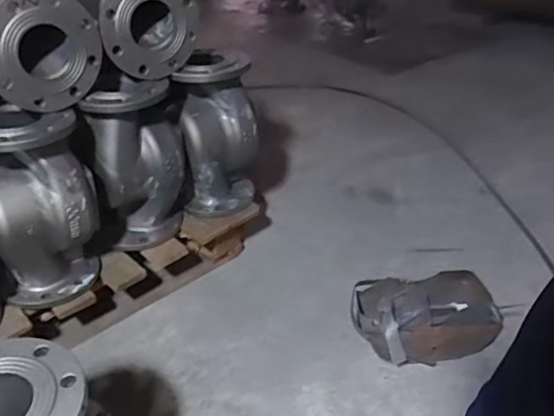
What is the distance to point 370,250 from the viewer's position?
4.767 feet

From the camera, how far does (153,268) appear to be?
130.4 centimetres

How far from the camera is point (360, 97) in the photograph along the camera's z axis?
95.27 inches

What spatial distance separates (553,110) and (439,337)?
1.197 m

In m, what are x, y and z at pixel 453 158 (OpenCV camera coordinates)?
(0.600, -0.169, 1.789)

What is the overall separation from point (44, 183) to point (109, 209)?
233 millimetres

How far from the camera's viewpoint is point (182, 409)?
3.379ft

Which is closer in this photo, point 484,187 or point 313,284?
point 313,284

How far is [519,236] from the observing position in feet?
4.804

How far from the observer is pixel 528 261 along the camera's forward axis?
54.92 inches

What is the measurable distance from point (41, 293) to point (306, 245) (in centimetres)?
68.8

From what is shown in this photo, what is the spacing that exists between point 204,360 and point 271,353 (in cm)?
14.7

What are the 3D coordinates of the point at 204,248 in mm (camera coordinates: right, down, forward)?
(-192, 107, 1393)

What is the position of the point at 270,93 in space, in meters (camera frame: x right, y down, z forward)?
(-0.032, -0.542, 2.485)

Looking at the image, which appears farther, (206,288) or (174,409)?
(206,288)

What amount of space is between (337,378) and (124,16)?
33.52 inches

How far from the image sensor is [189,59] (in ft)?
4.055

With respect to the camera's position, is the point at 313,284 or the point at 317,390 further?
the point at 313,284

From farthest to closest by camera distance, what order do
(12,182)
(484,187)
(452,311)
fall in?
(484,187)
(452,311)
(12,182)

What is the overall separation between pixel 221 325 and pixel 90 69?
0.627 meters

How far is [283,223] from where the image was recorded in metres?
1.549

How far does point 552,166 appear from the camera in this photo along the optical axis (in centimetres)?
167.8

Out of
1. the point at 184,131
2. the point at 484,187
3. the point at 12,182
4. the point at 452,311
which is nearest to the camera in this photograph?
the point at 12,182
